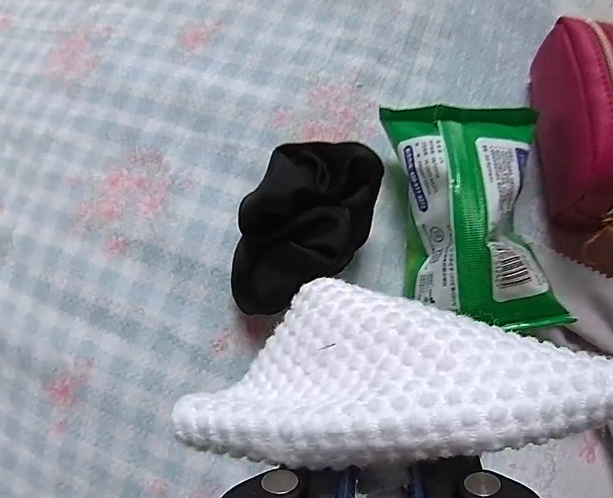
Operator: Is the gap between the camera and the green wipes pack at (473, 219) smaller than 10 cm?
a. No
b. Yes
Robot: a
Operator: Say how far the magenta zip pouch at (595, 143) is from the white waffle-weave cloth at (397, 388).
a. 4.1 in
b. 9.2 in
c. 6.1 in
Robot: c
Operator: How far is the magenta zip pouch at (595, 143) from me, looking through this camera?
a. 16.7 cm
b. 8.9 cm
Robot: a
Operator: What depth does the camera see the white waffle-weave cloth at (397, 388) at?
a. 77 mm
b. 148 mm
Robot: a
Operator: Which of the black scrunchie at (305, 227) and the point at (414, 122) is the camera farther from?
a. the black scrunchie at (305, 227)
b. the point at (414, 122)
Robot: b
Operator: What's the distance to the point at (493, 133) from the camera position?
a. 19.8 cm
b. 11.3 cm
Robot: a
